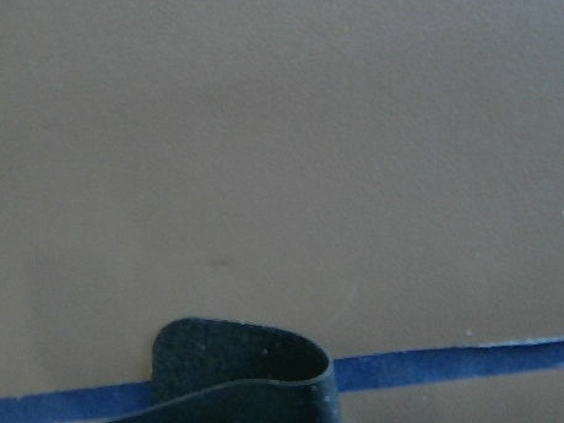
Operator: From the viewpoint of this shot, is the spot at 270,331 under 30 centimetres away? Yes or no?
Robot: yes
Operator: Give the 3D distance separating the spot at 80,269 and the spot at 141,342.
Robot: 2.7 centimetres
Operator: Please report the distance between the lens and the spot at 147,261.
Robot: 15.8 centimetres
Operator: how far apart the spot at 270,331 and the spot at 66,259
Robot: 6.1 centimetres
Operator: How far off is the spot at 124,204 from whoever took this picture?
Robot: 15.6 centimetres
